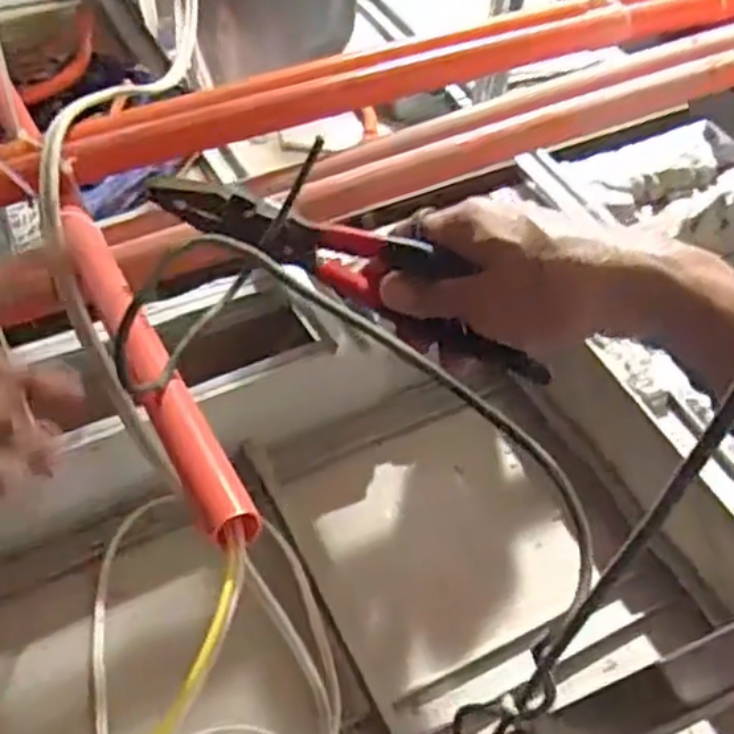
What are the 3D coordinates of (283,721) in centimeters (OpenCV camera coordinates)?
(-9.7, 41.3, 100.9)

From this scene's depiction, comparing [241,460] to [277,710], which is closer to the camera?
[277,710]

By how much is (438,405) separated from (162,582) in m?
0.448

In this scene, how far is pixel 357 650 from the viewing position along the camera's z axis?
1.063 meters

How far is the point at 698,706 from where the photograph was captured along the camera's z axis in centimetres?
37.2

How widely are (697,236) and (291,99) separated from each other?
1.045 m

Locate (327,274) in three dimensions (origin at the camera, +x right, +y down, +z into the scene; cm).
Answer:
(-2.1, -4.8, 44.6)

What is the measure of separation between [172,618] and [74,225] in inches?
27.10

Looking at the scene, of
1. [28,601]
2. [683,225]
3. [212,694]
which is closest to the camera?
[212,694]

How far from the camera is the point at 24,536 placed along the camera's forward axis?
1.110 meters

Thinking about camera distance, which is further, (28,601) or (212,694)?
(28,601)

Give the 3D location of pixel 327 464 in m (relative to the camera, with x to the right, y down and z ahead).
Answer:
(-0.056, 0.137, 1.207)

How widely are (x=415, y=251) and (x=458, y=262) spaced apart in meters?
0.023

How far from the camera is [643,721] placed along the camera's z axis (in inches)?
14.44

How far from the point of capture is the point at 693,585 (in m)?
1.075

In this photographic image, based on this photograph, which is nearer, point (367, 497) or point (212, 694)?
point (212, 694)

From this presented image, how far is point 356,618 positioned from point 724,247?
2.883ft

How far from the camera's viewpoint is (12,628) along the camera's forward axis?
3.598 feet

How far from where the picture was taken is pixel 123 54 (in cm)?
151.1

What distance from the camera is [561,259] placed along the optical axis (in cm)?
37.0

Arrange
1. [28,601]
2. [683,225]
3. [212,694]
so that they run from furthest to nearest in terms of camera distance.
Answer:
[683,225]
[28,601]
[212,694]

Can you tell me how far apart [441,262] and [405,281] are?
0.021 m

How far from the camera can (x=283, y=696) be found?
3.357ft
